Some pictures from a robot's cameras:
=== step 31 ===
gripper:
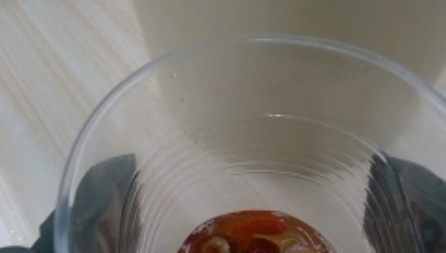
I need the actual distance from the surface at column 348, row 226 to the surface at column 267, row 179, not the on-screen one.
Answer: 3.6 centimeters
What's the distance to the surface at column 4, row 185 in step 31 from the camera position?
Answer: 17.8 centimeters
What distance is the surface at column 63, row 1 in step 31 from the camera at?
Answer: 25.8 centimeters
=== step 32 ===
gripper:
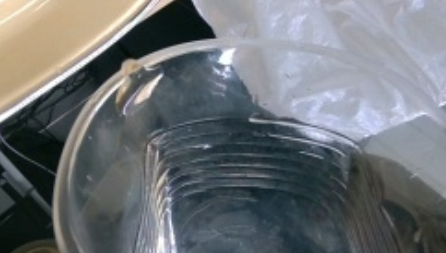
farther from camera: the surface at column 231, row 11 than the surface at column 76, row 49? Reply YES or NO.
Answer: YES
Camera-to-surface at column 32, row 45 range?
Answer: 14.2 centimeters
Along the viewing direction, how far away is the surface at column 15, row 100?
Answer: 13.9 centimeters
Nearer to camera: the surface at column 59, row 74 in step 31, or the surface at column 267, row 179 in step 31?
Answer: The surface at column 267, row 179 in step 31
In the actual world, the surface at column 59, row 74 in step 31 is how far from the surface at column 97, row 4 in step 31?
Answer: 6.0 centimeters
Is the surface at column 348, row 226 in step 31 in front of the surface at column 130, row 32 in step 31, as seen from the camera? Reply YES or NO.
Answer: YES
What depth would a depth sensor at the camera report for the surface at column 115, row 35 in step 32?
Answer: 15.4 centimeters
